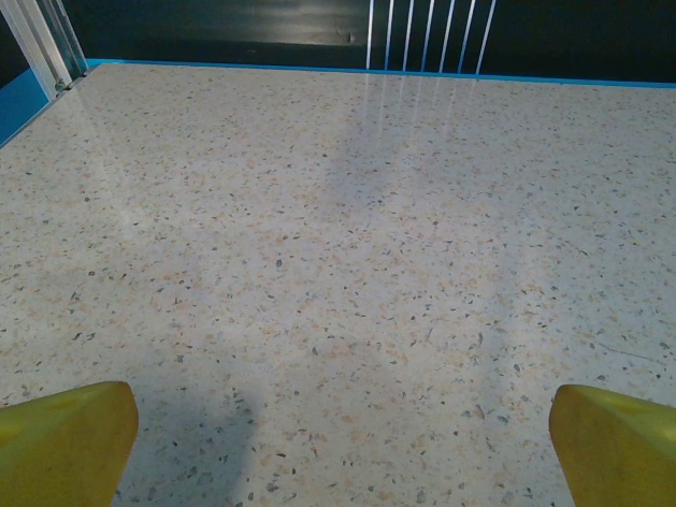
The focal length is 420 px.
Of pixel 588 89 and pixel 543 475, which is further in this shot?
pixel 588 89

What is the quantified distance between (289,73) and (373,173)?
0.175m

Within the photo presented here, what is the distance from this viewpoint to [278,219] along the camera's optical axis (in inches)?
9.85

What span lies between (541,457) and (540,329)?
61 millimetres

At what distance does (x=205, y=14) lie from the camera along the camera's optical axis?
40.7cm

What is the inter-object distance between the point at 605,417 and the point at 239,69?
1.347 feet

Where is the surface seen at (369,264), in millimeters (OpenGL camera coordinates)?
(17, -6, -226)

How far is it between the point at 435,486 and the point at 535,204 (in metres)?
0.183

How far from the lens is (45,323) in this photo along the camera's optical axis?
0.197 metres

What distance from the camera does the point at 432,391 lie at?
0.176 m

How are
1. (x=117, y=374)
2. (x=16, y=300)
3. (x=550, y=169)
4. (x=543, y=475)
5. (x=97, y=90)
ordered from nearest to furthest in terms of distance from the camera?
(x=543, y=475)
(x=117, y=374)
(x=16, y=300)
(x=550, y=169)
(x=97, y=90)

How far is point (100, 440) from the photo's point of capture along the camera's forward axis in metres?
0.081

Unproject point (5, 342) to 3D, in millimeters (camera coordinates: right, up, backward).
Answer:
(-154, -41, -190)

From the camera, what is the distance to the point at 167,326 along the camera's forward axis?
0.197 metres

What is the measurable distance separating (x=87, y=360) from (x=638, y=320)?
0.259 m

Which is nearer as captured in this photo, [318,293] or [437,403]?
[437,403]

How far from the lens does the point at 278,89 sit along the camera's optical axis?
0.370m

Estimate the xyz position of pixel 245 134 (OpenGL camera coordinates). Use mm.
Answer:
(-70, 90, -317)

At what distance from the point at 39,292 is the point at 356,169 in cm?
19.8

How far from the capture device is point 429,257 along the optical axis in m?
0.230

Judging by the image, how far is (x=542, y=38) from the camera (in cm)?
40.1

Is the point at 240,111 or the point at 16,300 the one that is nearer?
the point at 16,300

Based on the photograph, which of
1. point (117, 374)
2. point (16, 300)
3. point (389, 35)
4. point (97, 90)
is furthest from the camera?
point (389, 35)
